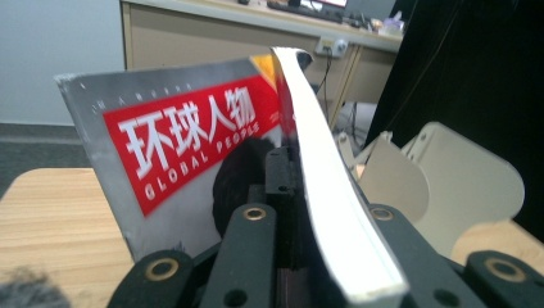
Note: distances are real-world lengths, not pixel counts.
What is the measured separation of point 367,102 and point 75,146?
5.548ft

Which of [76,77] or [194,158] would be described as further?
[194,158]

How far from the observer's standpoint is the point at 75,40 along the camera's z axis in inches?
45.94

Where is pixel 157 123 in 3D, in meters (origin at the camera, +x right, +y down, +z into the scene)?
(-0.059, -0.015, 0.142)

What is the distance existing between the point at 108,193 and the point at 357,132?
2080 mm

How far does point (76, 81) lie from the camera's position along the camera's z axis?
103 millimetres

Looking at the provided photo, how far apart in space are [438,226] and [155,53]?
1339 mm

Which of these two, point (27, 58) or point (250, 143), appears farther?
point (27, 58)

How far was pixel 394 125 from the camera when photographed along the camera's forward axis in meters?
1.521

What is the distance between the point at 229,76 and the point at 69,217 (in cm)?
28.2

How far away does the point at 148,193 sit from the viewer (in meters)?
0.132

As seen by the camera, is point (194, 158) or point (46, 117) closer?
point (194, 158)

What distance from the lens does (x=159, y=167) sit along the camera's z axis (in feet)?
0.462

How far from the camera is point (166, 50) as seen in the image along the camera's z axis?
1313mm

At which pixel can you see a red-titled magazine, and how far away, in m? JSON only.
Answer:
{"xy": [186, 137], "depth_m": 0.162}

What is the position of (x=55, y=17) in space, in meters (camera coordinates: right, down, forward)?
(-0.867, -0.548, 1.105)

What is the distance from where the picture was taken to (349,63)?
162.2 cm

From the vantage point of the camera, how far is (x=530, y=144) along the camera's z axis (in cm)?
110.8
